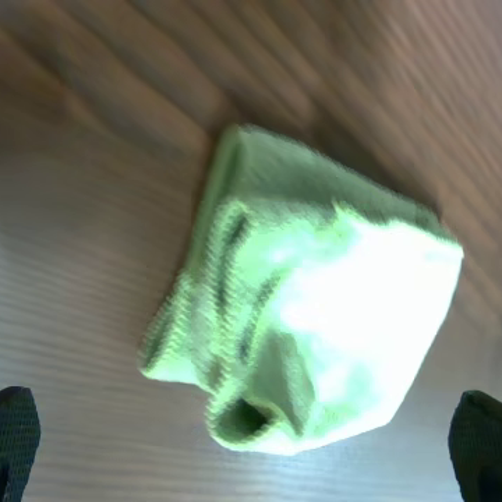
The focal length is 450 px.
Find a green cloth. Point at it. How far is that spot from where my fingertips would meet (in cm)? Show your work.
Where the fingertips would meet: at (235, 412), depth ~ 9.5 cm
Green cloth: at (296, 325), depth ~ 17.4 cm
Ahead = object depth - fingertip depth = 17.4 - 9.5 = 7.9 cm
Right of the fingertips ~ 2.2 cm
Down from the fingertips ~ -0.6 cm
Total distance = sqrt(ahead**2 + right**2 + down**2) = sqrt(7.9**2 + 2.2**2 + (-0.6)**2) = 8.2 cm
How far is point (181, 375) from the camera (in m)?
0.189
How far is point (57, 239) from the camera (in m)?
0.158
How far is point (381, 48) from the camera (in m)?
0.196
